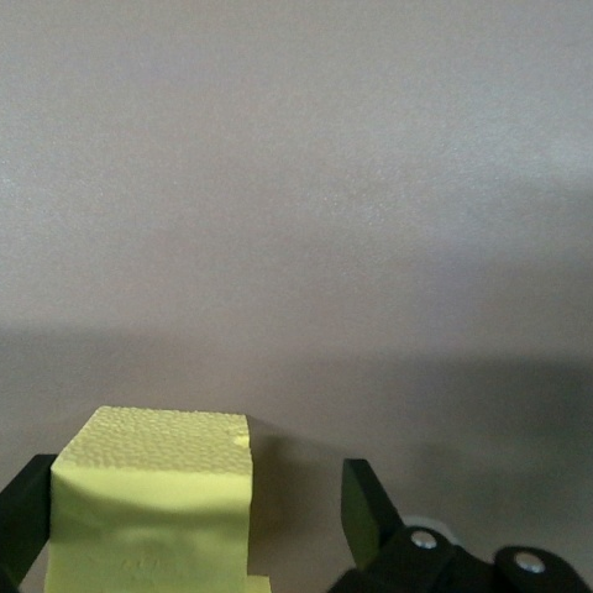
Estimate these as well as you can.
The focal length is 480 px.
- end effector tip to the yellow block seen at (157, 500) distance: 3.4 cm
